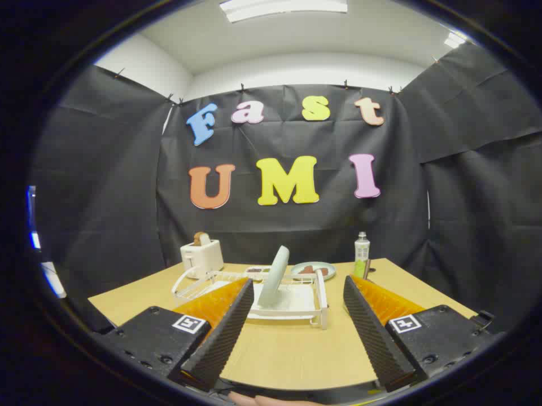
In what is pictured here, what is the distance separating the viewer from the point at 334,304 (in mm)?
418

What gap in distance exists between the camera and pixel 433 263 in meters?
0.701

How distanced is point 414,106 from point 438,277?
1342mm

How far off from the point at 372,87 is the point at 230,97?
3.770 ft

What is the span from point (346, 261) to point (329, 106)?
1163mm

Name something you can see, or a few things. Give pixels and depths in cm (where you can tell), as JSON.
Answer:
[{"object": "small shallow tray", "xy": [256, 271]}, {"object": "lit ceiling light", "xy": [284, 8]}, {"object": "white dish rack", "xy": [296, 304], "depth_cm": 43.5}, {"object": "small bottle", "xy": [362, 252], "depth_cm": 59.6}, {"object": "wooden counter", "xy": [289, 350]}, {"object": "white toaster", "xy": [202, 256], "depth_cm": 68.0}]

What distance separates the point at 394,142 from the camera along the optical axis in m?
0.920

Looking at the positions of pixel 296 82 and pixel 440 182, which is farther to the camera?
pixel 296 82

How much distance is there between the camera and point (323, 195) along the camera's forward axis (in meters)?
0.983

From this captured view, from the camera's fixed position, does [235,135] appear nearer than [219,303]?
No

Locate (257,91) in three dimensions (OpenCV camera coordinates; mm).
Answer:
(-142, -955, 1116)

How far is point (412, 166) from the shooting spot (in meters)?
0.870

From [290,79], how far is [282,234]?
53.83 inches

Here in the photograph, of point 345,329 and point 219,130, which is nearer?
point 345,329

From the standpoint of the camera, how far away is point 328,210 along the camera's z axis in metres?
0.965

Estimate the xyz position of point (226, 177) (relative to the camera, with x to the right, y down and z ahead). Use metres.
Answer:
(-0.275, -0.173, 1.072)

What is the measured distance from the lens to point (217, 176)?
1079mm

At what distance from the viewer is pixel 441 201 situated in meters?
0.694
